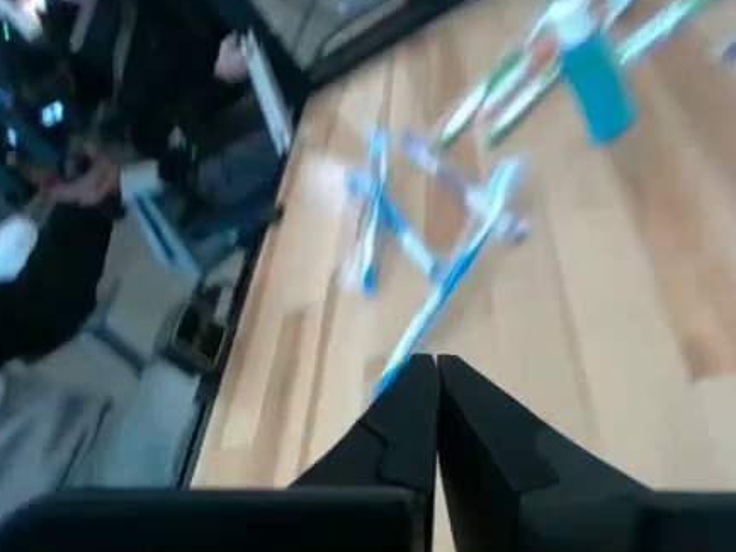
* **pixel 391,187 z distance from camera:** 481 mm
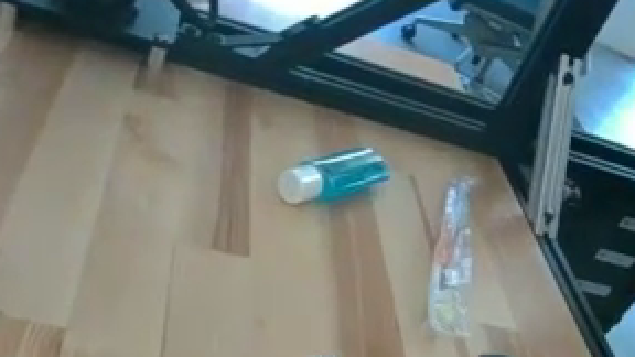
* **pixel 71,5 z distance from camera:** 540 mm
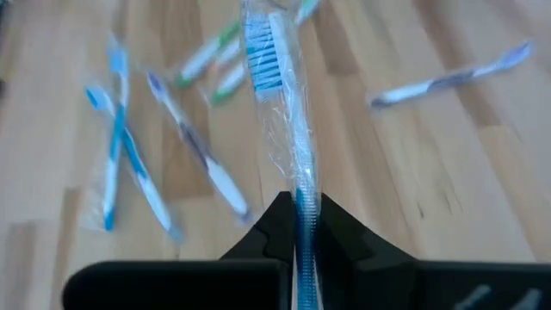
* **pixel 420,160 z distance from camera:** 268 mm
